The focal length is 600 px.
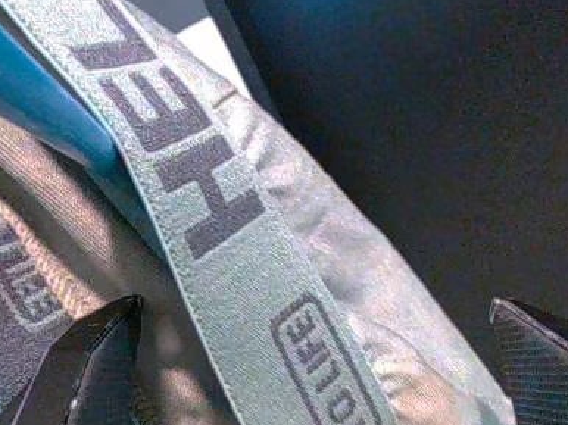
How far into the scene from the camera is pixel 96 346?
3.56 inches

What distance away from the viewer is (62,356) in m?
0.087

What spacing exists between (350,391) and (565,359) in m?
0.038

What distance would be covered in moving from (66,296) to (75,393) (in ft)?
0.122

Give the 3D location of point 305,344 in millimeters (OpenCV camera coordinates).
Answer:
(4, 24, 108)

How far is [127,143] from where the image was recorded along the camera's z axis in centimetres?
10.1

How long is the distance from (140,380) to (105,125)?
47mm

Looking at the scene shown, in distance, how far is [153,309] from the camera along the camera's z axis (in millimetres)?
108

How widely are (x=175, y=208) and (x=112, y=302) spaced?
2.0 centimetres

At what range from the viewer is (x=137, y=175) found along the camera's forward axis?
0.331 feet

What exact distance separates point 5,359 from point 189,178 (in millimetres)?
49

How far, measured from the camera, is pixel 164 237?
0.326 feet

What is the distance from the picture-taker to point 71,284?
0.379 ft

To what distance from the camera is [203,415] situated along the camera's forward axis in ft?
0.348

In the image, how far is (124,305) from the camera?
0.342ft

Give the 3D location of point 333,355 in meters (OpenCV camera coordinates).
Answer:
(0.010, 0.029, 0.119)

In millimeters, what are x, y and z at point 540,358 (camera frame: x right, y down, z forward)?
(43, 24, 99)
